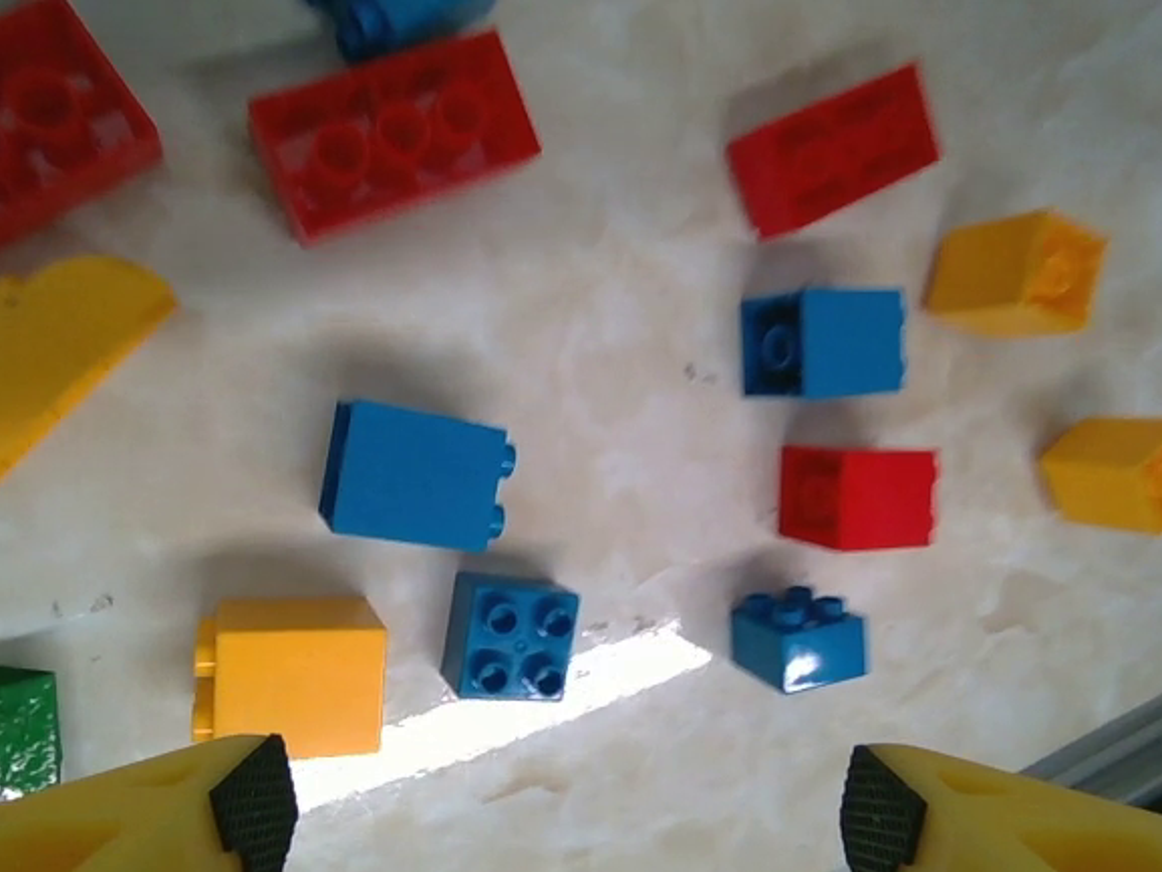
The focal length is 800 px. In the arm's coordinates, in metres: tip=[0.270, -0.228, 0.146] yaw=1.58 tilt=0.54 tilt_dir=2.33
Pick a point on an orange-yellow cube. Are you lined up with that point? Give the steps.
Orange-yellow cube: pixel (291, 675)
Spot straight below the gripper: (368, 570)
Gap right in the picture ≈ -0.023 m
Gap up in the picture ≈ -0.018 m
Picture right, in the arm's axes = (cos(yaw), sin(yaw)) = (cos(1.58), sin(1.58)) = (-0.009, 1.000)
Picture up, in the arm's axes = (-sin(yaw), cos(yaw)) = (-1.000, -0.009)
Move = gap right × picture right + gap up × picture up = -0.023 × (-0.009, 1.000) + (-0.018) × (-1.000, -0.009) = (0.018, -0.023) m
Target = tip + move = (0.270, -0.228) + (0.018, -0.023) = (0.288, -0.251) m
Distance to move = √(0.018² + (-0.023)²) = 0.029 m
Lined up (within 0.02 m)? 0.029 ≥ 0.02, so no
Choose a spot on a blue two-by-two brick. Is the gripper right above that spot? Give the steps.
Blue two-by-two brick: pixel (512, 635)
Spot straight below the gripper: (368, 570)
Gap right in the picture ≈ 0.034 m
Gap up in the picture ≈ -0.016 m
Picture right, in the arm's axes = (cos(yaw), sin(yaw)) = (cos(1.58), sin(1.58)) = (-0.009, 1.000)
Picture up, in the arm's axes = (-sin(yaw), cos(yaw)) = (-1.000, -0.009)
Move = gap right × picture right + gap up × picture up = 0.034 × (-0.009, 1.000) + (-0.016) × (-1.000, -0.009) = (0.016, 0.034) m
Target = tip + move = (0.270, -0.228) + (0.016, 0.034) = (0.286, -0.194) m
Distance to move = √(0.016² + 0.034²) = 0.038 m
Lined up (within 0.02 m)? 0.038 ≥ 0.02, so no
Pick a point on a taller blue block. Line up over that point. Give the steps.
Taller blue block: pixel (417, 474)
Spot straight below the gripper: (368, 570)
Gap right in the picture ≈ 0.006 m
Gap up in the picture ≈ 0.029 m
Picture right, in the arm's axes = (cos(yaw), sin(yaw)) = (cos(1.58), sin(1.58)) = (-0.009, 1.000)
Picture up, in the arm's axes = (-sin(yaw), cos(yaw)) = (-1.000, -0.009)
Move = gap right × picture right + gap up × picture up = 0.006 × (-0.009, 1.000) + 0.029 × (-1.000, -0.009) = (-0.029, 0.006) m
Target = tip + move = (0.270, -0.228) + (-0.029, 0.006) = (0.241, -0.222) m
Distance to move = √((-0.029)² + 0.006²) = 0.030 m
Already lined up (within 0.02 m)? 0.030 ≥ 0.02, so no
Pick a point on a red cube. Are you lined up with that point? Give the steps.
Red cube: pixel (858, 498)
Spot straight below the gripper: (368, 570)
Gap right in the picture ≈ 0.142 m
Gap up in the picture ≈ 0.018 m
Picture right, in the arm's axes = (cos(yaw), sin(yaw)) = (cos(1.58), sin(1.58)) = (-0.009, 1.000)
Picture up, in the arm's axes = (-sin(yaw), cos(yaw)) = (-1.000, -0.009)
Move = gap right × picture right + gap up × picture up = 0.142 × (-0.009, 1.000) + 0.018 × (-1.000, -0.009) = (-0.019, 0.142) m
Target = tip + move = (0.270, -0.228) + (-0.019, 0.142) = (0.251, -0.086) m
Distance to move = √((-0.019)² + 0.142²) = 0.143 m
Lined up (within 0.02 m)? 0.143 ≥ 0.02, so no
